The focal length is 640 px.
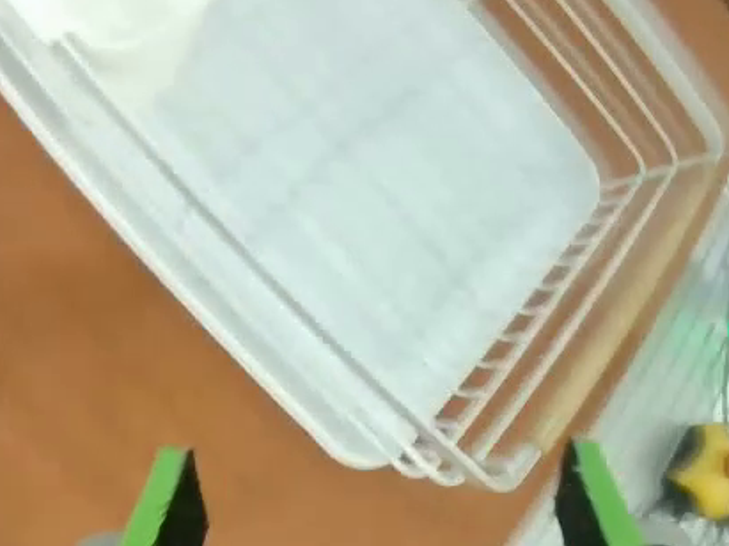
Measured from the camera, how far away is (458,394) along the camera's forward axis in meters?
0.428

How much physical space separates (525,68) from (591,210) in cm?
13.0

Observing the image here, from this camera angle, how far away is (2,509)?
0.302 metres

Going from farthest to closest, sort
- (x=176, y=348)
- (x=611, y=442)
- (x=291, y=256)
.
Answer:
(x=611, y=442) → (x=291, y=256) → (x=176, y=348)

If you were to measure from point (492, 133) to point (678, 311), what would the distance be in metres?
0.361

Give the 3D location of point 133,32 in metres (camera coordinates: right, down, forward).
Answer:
(-0.095, -0.099, 0.240)

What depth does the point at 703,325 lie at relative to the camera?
0.690 metres

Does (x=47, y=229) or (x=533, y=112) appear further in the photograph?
(x=533, y=112)

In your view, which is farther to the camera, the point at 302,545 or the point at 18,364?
the point at 302,545

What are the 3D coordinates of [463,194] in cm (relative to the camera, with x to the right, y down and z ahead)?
(7.2, -5.7, 45.9)

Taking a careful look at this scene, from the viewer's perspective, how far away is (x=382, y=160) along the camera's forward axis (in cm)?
43.6

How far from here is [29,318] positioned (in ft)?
1.083

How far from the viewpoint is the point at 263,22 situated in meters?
0.419

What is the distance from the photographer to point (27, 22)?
0.222 m

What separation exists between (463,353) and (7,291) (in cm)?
29.5

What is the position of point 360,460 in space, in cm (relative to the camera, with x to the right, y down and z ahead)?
(-0.2, 11.4, 38.3)

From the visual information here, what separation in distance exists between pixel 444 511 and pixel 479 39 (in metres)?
0.361

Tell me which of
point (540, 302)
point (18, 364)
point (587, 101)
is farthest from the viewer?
point (587, 101)

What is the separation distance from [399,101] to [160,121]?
17.1 cm

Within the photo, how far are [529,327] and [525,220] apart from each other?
0.081 m

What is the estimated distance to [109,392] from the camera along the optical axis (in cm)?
34.1

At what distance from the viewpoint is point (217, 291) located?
37.4cm
